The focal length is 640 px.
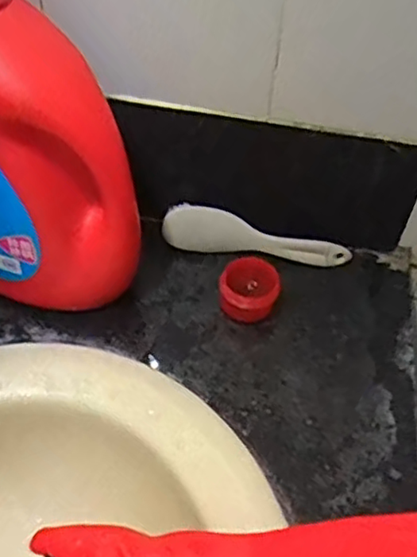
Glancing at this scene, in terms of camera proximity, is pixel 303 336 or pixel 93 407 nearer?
pixel 93 407

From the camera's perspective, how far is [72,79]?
482 mm

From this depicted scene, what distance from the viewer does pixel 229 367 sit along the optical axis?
587 mm

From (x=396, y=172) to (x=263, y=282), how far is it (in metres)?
0.17

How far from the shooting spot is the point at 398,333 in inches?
24.67

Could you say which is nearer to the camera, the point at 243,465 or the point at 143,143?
the point at 243,465

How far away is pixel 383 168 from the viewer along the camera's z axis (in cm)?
60.1

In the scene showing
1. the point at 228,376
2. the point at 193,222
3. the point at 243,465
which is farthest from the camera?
the point at 193,222

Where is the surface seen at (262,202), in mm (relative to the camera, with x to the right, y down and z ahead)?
(57, -80, 677)

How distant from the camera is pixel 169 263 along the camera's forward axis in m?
0.67

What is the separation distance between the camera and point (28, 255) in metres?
0.56

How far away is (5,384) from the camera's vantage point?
552mm

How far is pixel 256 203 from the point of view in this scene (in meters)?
0.68

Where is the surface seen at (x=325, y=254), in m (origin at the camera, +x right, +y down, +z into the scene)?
(0.123, -0.026, 0.667)

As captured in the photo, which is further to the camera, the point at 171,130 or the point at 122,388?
the point at 171,130

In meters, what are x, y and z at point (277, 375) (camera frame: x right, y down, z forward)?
(0.064, 0.089, 0.584)

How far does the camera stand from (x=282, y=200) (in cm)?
66.7

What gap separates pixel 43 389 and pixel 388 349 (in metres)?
0.32

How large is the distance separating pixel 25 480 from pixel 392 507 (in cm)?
32.4

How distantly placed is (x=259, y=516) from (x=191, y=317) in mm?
204

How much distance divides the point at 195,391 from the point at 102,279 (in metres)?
0.13

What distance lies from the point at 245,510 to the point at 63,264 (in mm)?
255

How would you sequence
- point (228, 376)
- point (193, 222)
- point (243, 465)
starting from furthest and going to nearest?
1. point (193, 222)
2. point (228, 376)
3. point (243, 465)
